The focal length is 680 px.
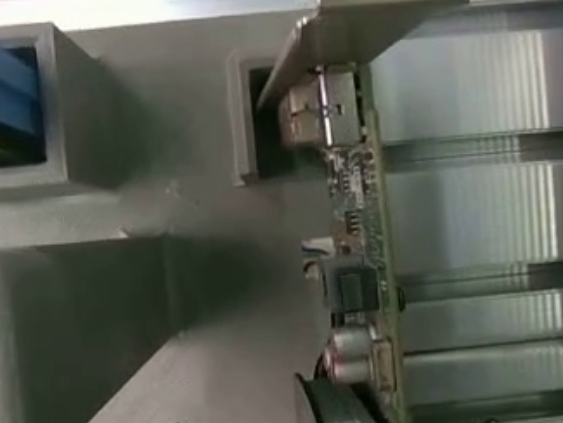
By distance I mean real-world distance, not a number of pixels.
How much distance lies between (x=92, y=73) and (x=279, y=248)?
71 millimetres

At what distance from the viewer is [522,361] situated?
0.205 meters

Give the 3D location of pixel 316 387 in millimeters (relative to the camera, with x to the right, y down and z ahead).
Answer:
(8, 38, 145)

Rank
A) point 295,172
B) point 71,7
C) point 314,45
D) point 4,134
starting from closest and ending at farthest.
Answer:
point 314,45, point 4,134, point 295,172, point 71,7

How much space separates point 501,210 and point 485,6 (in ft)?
0.203

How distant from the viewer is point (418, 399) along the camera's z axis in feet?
0.677

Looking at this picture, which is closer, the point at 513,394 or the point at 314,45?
the point at 314,45

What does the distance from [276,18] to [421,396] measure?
122 millimetres

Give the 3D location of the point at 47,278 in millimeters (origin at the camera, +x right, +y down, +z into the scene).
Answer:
(-25, 7, 72)

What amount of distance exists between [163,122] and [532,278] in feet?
0.395

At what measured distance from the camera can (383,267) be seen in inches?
4.93

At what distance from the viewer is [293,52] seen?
4.10 inches

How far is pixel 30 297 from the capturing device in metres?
0.067

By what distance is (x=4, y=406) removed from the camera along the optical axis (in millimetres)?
61

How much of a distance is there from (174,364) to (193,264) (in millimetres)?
30

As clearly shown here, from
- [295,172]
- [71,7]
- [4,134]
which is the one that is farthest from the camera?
[71,7]

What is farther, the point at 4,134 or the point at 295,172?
the point at 295,172

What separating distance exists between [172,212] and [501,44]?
0.111 meters

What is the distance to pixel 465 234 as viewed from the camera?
20.7 cm

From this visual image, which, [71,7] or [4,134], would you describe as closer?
[4,134]

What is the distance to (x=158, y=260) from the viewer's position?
0.192 meters

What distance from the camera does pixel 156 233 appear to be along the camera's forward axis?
0.201m

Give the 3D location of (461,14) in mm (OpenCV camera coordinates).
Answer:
(55, -59, 207)
